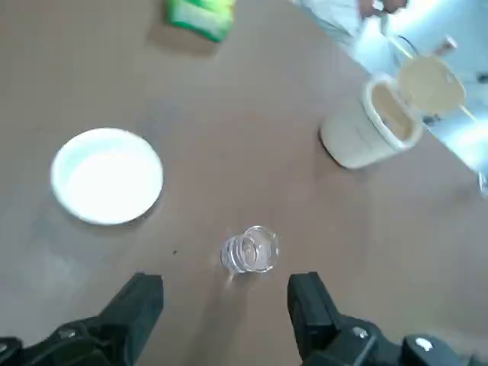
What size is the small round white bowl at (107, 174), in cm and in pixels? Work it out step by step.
Real span ≈ 12.0 cm
Edge pixels: (107, 128), (107, 225)
Span in the image = 225 - 128 = 97 px
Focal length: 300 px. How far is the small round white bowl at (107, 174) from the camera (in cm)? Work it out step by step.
Distance = focal length · real span / span in the image = 300 · 12.0 / 97 = 37.1 cm
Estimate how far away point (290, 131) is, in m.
0.57
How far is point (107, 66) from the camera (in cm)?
44.2
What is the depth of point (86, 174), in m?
0.38
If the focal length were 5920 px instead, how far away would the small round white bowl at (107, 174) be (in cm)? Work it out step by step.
Distance = focal length · real span / span in the image = 5920 · 12.0 / 97 = 732.4 cm
